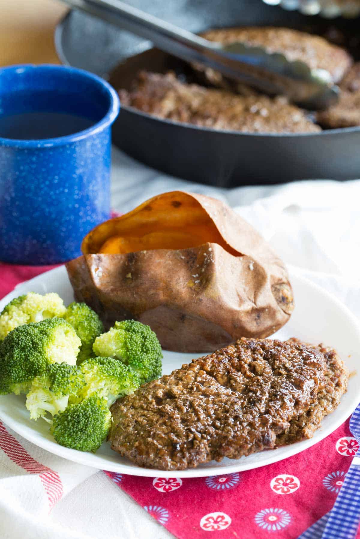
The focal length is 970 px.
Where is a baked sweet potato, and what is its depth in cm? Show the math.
Pixel: (184, 273)
Edges: (71, 260), (291, 296)
Size in pixels = sqrt((291 - 71)**2 + (296 - 260)**2) = 223 px
True size ~ 14.3 cm
Depth = focal length * true size / size in pixels = 970 * 14.3 / 223 = 62.2 cm
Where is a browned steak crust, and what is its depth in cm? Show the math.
Pixel: (227, 404)
Edges: (110, 440), (343, 370)
Size in pixels = sqrt((343 - 110)**2 + (440 - 370)**2) = 243 px
True size ~ 13.7 cm
Depth = focal length * true size / size in pixels = 970 * 13.7 / 243 = 54.7 cm
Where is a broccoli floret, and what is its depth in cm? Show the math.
Pixel: (132, 348)
Edges: (103, 333), (161, 365)
Size in pixels = sqrt((161 - 103)**2 + (365 - 333)**2) = 66 px
True size ~ 4.0 cm
Depth = focal length * true size / size in pixels = 970 * 4.0 / 66 = 58.8 cm
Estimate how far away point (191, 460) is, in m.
0.518
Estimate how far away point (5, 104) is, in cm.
74.4
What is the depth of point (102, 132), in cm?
70.8
